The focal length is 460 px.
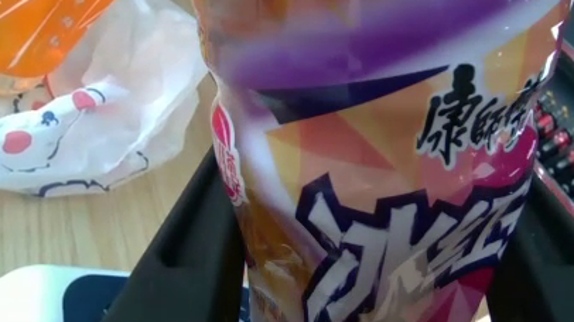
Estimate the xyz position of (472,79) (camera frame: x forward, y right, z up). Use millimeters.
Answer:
(58, 24, 10)

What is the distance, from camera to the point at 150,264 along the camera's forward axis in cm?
8.0

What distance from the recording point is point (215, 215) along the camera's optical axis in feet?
0.30

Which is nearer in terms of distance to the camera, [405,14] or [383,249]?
[405,14]

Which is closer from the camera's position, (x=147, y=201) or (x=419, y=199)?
(x=419, y=199)

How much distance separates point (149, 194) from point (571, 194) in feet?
5.68

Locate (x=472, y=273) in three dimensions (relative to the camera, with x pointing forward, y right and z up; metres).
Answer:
(0.082, 0.034, -0.020)

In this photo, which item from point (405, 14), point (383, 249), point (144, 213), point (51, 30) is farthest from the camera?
point (144, 213)

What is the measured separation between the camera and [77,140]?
0.22 m

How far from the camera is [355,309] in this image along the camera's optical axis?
82 mm

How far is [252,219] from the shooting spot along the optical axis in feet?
0.27

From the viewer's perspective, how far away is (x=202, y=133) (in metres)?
0.41

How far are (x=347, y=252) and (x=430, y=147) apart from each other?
2.2cm

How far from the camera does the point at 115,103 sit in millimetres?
239

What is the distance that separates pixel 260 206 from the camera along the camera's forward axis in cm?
7.6

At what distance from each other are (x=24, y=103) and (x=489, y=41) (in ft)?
0.84

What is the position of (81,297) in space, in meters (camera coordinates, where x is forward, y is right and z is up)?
(0.151, -0.063, -0.042)

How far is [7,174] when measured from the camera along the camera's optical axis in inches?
7.63

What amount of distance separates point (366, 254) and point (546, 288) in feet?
0.09

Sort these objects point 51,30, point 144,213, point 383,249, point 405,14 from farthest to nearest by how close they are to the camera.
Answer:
point 144,213 > point 51,30 > point 383,249 > point 405,14

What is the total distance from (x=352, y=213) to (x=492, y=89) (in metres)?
0.03
